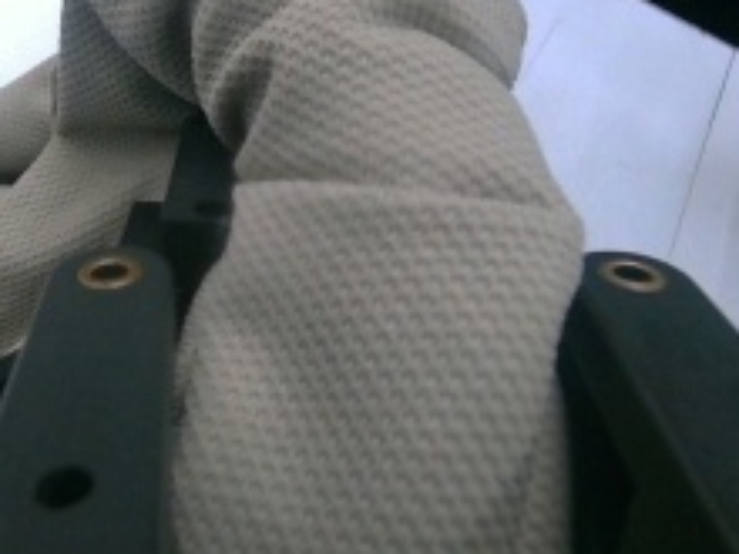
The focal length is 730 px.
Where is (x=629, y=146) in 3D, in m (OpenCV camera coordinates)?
(0.122, -0.063, 0.359)

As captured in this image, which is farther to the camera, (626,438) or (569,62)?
(569,62)

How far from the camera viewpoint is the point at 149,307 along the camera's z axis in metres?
0.074

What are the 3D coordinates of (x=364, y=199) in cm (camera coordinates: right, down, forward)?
(-0.1, -0.8, 7.8)

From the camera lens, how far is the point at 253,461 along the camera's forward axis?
0.232 ft

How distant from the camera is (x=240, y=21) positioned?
8.6 centimetres

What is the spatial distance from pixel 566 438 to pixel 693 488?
21 millimetres

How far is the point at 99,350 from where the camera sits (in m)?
0.067

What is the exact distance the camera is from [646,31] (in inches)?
16.39

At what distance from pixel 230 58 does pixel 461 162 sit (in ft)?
0.102

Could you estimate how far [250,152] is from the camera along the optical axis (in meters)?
0.084

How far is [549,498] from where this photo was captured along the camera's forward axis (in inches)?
2.98

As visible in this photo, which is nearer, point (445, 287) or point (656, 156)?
point (445, 287)

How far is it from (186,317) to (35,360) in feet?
0.066

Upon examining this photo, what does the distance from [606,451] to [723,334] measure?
0.017 metres

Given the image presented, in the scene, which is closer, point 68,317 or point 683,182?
point 68,317

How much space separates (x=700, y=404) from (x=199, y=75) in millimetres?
67

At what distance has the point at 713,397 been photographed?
2.63 inches

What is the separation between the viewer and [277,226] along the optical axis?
3.12 inches

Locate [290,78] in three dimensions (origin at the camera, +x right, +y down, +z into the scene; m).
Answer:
(-0.009, -0.023, 0.082)
